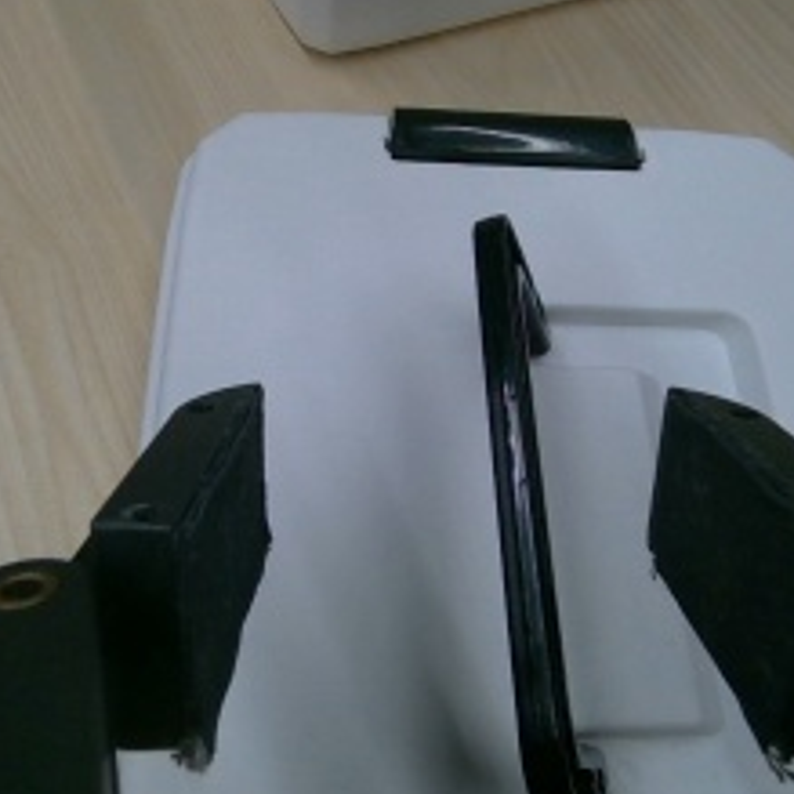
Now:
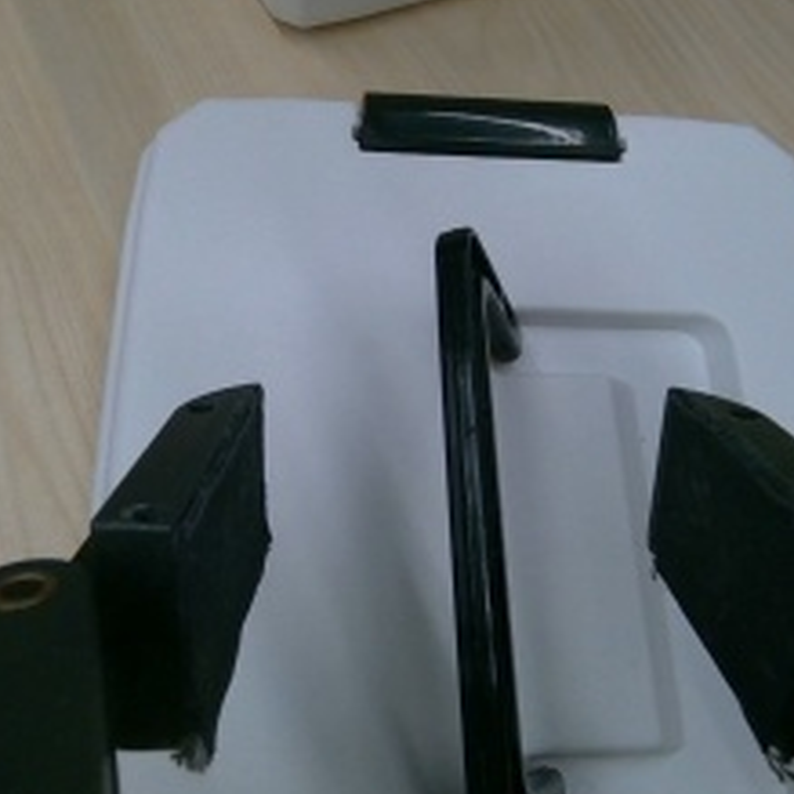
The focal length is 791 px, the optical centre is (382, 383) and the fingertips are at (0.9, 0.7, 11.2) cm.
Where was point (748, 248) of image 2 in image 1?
[767, 250]
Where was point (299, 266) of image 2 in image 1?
[334, 269]
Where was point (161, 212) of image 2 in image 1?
[202, 217]
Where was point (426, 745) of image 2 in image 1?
[467, 725]
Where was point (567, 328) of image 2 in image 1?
[595, 324]
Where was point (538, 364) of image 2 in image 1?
[568, 358]
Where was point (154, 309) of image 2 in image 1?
[195, 310]
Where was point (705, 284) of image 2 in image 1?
[727, 284]
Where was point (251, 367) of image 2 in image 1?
[286, 367]
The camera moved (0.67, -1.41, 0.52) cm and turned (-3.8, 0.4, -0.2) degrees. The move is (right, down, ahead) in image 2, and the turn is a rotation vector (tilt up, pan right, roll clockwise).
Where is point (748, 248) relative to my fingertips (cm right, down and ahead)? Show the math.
In image 1: (767, 250)
Lens distortion: small
Corrected for the turn = (767, 250) rotated by (3.8, -0.4, 0.2) degrees = (766, 197)
Parallax in y = 197 - 248 = -51 px
Pixels from centre = 197 - 383 = -186 px
Depth = (focal length * move down - pixels from centre * move ahead) / parallax = (791 * (-1.41) - (-186) * 0.52) / (-51) = (-1115.31 - (-96.72)) / (-51) = -1018.59 / (-51) = 20.0 cm
Right of the camera = (x - centre x) * depth / focal length = (748 - 382) * 20.0 / 791 = 9.3 cm
Down from the camera = (y - centre y) * depth / focal length = (248 - 383) * 20.0 / 791 = -3.4 cm
From the fingertips = (right, down, depth) - fingertips = (9.3, -3.4, 20.0) - (0.9, 0.7, 11.2) = (8.4, -4.1, 8.8) cm
Between the fingers? no
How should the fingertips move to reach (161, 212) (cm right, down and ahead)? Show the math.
In image 1: (202, 217)
Lens distortion: small
Corrected for the turn = (202, 217) rotated by (3.8, -0.4, 0.2) degrees = (194, 160)
Parallax in y = 160 - 212 = -52 px
Pixels from centre = 160 - 383 = -223 px
Depth = (focal length * move down - pixels from centre * move ahead) / parallax = (791 * (-1.41) - (-223) * 0.52) / (-52) = (-1115.31 - (-115.96)) / (-52) = -999.35 / (-52) = 19.2 cm
Right of the camera = (x - centre x) * depth / focal length = (161 - 382) * 19.2 / 791 = -5.4 cm
Down from the camera = (y - centre y) * depth / focal length = (212 - 383) * 19.2 / 791 = -4.2 cm
From the fingertips = (right, down, depth) - fingertips = (-5.4, -4.2, 19.2) - (0.9, 0.7, 11.2) = (-6.3, -4.9, 8.0) cm
Between the fingers? no
